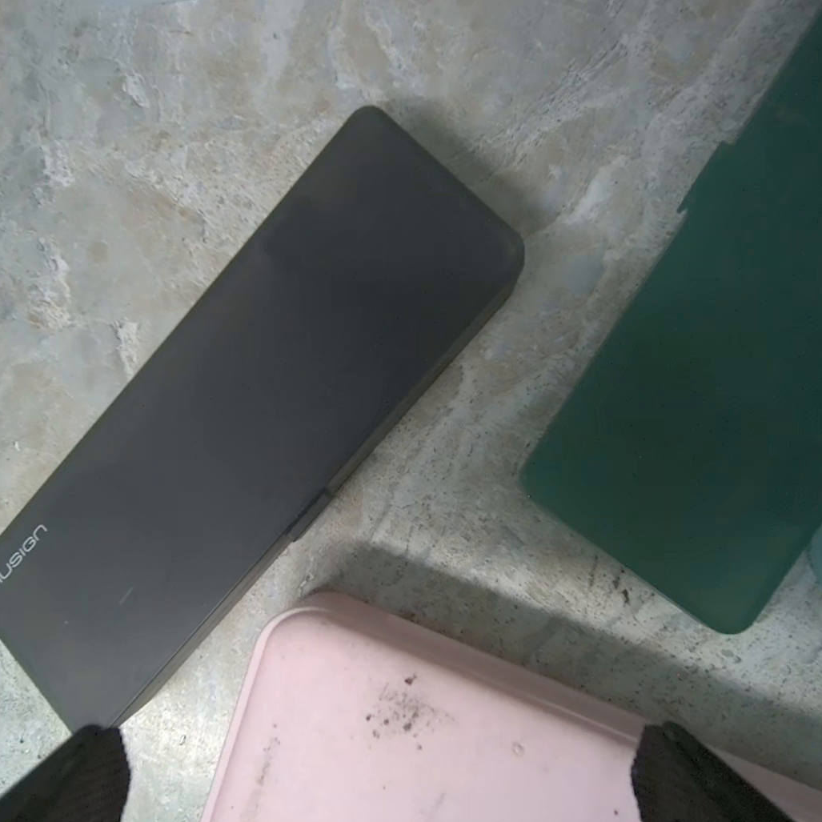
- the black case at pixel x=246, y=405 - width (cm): 7.1
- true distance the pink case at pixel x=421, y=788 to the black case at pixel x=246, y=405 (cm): 11.3
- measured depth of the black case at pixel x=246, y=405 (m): 0.168
